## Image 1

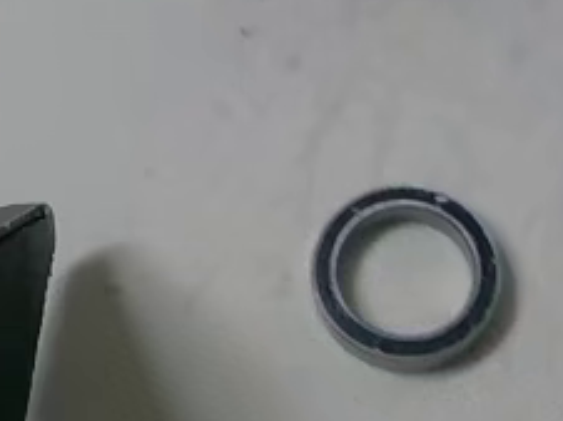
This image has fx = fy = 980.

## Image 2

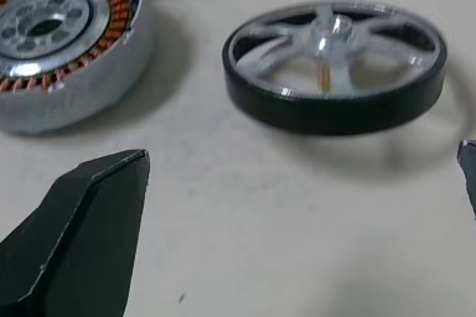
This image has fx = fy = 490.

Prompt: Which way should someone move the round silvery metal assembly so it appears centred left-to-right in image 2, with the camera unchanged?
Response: Left.

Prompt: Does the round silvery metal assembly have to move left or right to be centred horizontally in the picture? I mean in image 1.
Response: Left.

